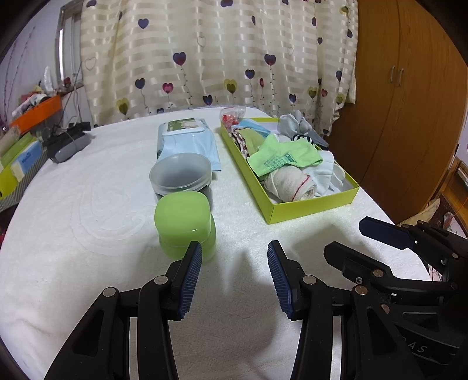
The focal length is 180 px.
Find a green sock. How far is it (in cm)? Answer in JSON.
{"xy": [281, 156], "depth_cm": 22.2}
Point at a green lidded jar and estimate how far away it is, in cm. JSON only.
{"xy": [184, 228], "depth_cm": 13.4}
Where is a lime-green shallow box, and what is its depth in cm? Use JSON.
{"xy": [309, 206], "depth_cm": 20.7}
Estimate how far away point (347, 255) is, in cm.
10.0
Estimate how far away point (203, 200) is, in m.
0.15
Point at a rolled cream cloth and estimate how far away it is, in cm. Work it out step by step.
Pixel: (289, 182)
Endpoints: (287, 165), (292, 201)
Apparent size = sqrt((292 - 287)**2 + (201 - 165)**2) = 36 px
Real size ~ 4.4 cm
Distance = focal length * real size / apparent size = 180 * 4.4 / 36 = 22.0 cm
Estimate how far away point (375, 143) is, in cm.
70.6
